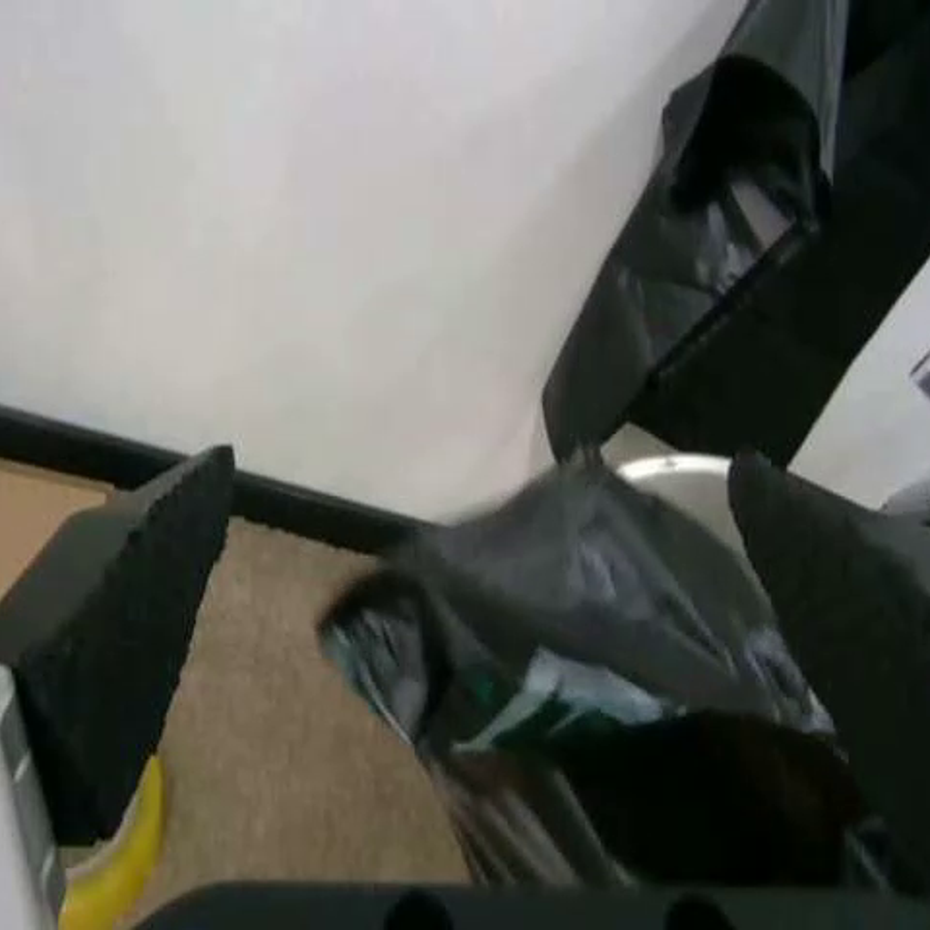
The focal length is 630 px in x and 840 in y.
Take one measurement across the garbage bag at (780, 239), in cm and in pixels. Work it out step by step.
Physical size ≈ 21.0 cm
Edges: (660, 155), (885, 313)
Size in the image = √((885 - 660)² + (313 - 155)²) = 275 px
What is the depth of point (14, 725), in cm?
6.8
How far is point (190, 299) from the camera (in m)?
0.570
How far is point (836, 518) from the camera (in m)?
0.095
